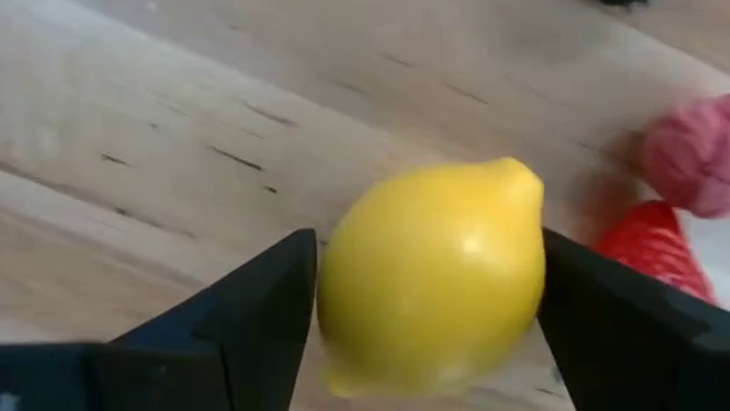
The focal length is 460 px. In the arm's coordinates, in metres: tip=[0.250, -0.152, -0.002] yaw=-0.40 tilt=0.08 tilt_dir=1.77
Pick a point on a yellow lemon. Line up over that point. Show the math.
Yellow lemon: at (433, 272)
Going straight down, the gripper lands at: (427, 248)
Offset right in the image ≈ -0.001 m
Offset up in the image ≈ 0.010 m (measured parallel to the ground, though from here the point appears below the landing spot)
Image right, in the arm's axes = (cos(yaw), sin(yaw)) = (cos(-0.40), sin(-0.40)) = (0.921, -0.389)
Image up, in the arm's axes = (-sin(yaw), cos(yaw)) = (0.389, 0.921)
Move = offset right * image right + offset up * image up = -0.001 * (0.921, -0.389) + 0.010 * (0.389, 0.921) = (0.003, 0.010) m
Goal = tip + move = (0.250, -0.152) + (0.003, 0.010) = (0.253, -0.142) m
Length of the move = sqrt(0.003^2 + 0.010^2) = 0.010 m
Already lined up (within 0.02 m)? 0.010 < 0.02, so yes
